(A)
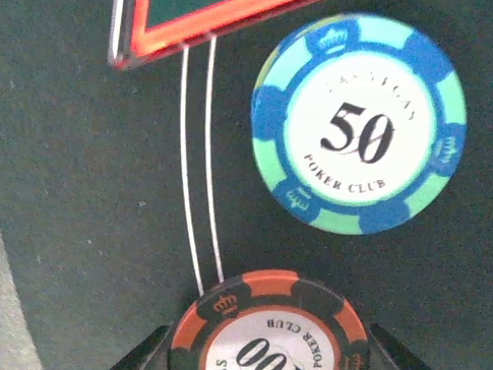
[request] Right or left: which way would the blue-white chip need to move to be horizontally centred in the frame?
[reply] left
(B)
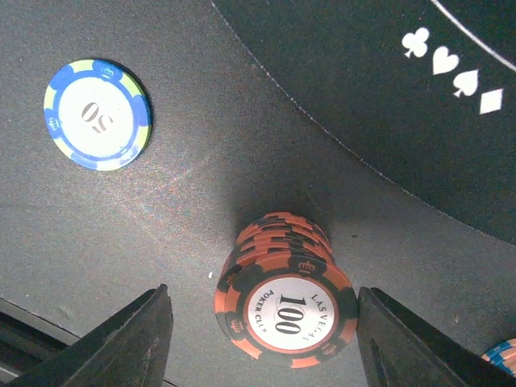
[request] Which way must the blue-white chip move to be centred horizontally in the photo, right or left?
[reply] right
